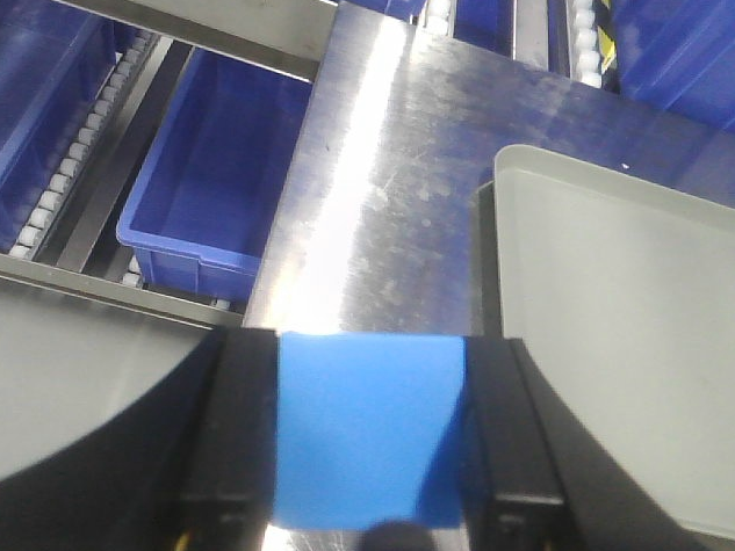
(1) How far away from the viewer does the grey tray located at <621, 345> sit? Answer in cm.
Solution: The depth is 33.7 cm.
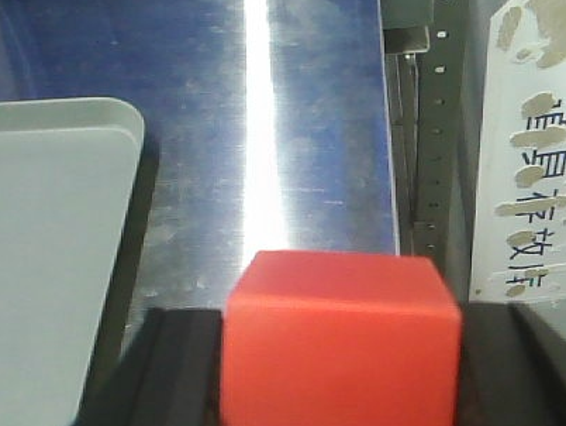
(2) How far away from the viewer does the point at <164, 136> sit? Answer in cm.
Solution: The depth is 41.2 cm.
